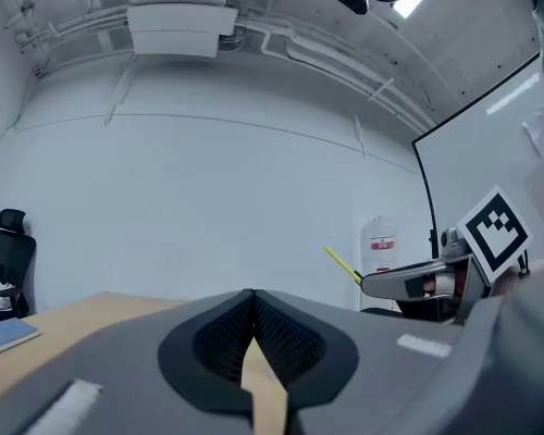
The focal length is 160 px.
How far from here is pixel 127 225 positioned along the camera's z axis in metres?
0.786

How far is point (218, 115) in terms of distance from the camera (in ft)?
3.789

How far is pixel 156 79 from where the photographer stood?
1.012 m

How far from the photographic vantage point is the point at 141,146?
2.932ft

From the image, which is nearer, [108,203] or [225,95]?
[108,203]

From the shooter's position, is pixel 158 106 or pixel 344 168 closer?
pixel 158 106

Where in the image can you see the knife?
[340,263]

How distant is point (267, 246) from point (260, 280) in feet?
0.747

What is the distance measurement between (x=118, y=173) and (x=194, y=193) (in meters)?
0.574

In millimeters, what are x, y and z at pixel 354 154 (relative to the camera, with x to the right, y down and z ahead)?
(891, -659, 1631)

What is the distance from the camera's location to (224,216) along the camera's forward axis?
3.373 feet

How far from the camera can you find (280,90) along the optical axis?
1469mm

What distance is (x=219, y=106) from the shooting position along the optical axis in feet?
3.866

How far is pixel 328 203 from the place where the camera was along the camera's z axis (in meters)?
1.355

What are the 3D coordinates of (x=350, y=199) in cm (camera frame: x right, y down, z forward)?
(73.2, -16.2, 146.8)

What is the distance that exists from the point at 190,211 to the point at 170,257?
314mm

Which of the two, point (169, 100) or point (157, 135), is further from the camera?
point (169, 100)

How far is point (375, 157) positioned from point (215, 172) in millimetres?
1850
